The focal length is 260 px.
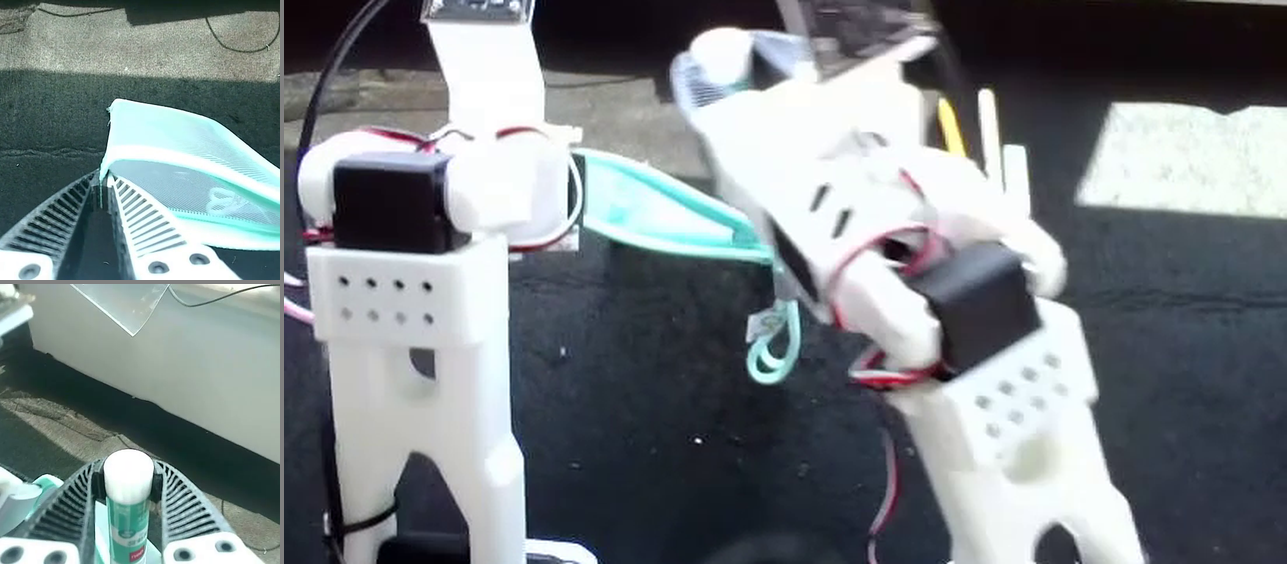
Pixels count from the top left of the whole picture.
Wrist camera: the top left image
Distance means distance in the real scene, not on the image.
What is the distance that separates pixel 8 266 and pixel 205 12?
327mm

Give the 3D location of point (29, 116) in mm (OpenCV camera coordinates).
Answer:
(-128, -27, 300)

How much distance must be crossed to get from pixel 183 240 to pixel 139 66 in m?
0.249

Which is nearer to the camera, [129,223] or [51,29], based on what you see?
[129,223]

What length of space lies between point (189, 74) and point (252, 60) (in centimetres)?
7.3

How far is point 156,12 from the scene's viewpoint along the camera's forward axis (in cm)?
31.4

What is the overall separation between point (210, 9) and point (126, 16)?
9.8cm

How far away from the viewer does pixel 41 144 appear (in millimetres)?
298

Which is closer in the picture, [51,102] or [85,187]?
[85,187]

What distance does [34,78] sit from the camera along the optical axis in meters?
0.305

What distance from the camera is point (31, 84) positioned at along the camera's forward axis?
30.4 cm

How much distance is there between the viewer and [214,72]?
308 mm

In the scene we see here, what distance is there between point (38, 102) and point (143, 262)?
0.268 metres

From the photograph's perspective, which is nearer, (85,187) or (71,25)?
(85,187)

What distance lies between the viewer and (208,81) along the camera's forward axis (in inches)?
12.08

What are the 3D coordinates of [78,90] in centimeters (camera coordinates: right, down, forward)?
(-7.1, -5.8, 30.5)

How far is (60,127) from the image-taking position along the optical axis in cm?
30.0

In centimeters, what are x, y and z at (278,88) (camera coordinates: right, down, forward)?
(15.7, -5.8, 30.9)

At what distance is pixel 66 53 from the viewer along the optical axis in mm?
309

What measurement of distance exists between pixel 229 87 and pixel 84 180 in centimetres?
23.2

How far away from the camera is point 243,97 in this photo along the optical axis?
30.6 cm
